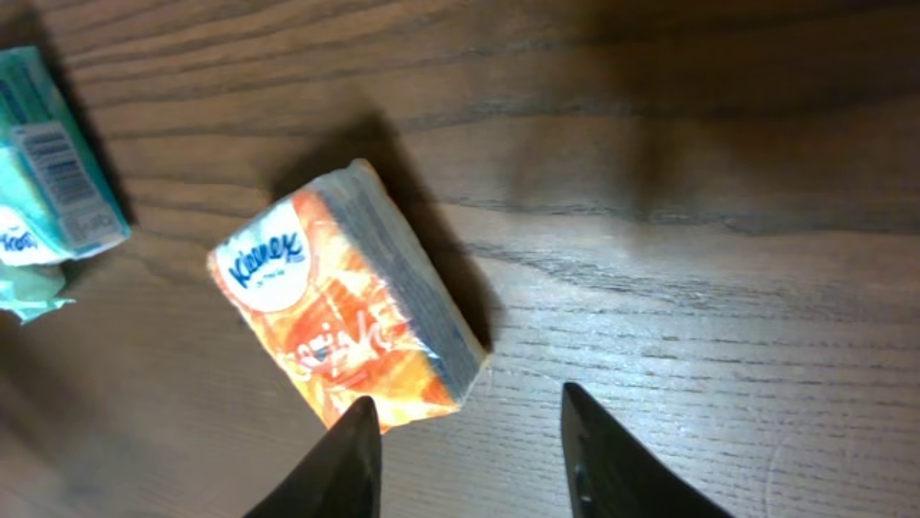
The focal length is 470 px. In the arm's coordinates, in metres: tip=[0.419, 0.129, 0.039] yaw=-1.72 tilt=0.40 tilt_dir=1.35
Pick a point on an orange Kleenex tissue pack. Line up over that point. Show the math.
Orange Kleenex tissue pack: at (324, 274)
Where the gripper would land: (523, 315)
Gap right in the picture ~ -0.045 m
Gap up in the picture ~ 0.017 m
Picture right, in the arm's axes = (cos(yaw), sin(yaw)) = (cos(-1.72), sin(-1.72)) = (-0.149, -0.989)
Picture up, in the arm's axes = (-sin(yaw), cos(yaw)) = (0.989, -0.149)
Move = gap right * picture right + gap up * picture up = -0.045 * (-0.149, -0.989) + 0.017 * (0.989, -0.149) = (0.024, 0.042) m
New position = tip + move = (0.419, 0.129) + (0.024, 0.042) = (0.443, 0.171) m
Distance to move = sqrt(0.024**2 + 0.042**2) = 0.048 m
Lined up already (within 0.02 m)? 0.048 >= 0.02, so no
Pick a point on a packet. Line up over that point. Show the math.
Packet: at (62, 220)
Where the gripper would land: (523, 315)
Gap right in the picture ~ -0.168 m
Gap up in the picture ~ 0.014 m
Picture right, in the arm's axes = (cos(yaw), sin(yaw)) = (cos(-1.72), sin(-1.72)) = (-0.149, -0.989)
Picture up, in the arm's axes = (-sin(yaw), cos(yaw)) = (0.989, -0.149)
Move = gap right * picture right + gap up * picture up = -0.168 * (-0.149, -0.989) + 0.014 * (0.989, -0.149) = (0.039, 0.164) m
New position = tip + move = (0.419, 0.129) + (0.039, 0.164) = (0.458, 0.293) m
Distance to move = sqrt(0.039**2 + 0.164**2) = 0.169 m
Lined up already (within 0.02 m)? 0.169 >= 0.02, so no
